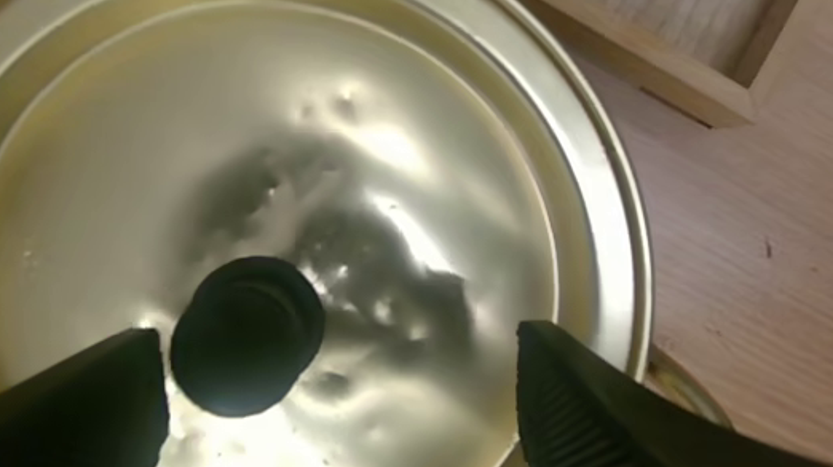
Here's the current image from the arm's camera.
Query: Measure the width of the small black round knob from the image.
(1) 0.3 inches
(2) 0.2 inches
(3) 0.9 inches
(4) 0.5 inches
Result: (3) 0.9 inches
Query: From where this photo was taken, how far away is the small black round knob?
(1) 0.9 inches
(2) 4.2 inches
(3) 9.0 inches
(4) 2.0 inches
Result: (2) 4.2 inches
